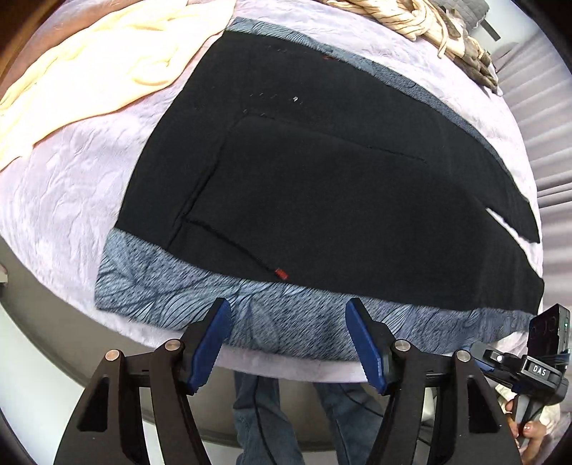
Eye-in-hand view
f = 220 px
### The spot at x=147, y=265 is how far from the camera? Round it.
I'd say 5 in.

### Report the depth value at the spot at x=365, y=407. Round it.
Estimated at 14 in.

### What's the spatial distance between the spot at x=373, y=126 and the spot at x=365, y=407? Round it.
Around 21 in, point to point.

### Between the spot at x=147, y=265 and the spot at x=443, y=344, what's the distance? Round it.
Somewhere around 11 in.

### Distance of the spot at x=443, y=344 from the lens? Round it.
Around 6 in.

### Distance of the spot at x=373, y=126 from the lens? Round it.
I'd say 7 in.

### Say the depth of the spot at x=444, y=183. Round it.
Approximately 7 in.

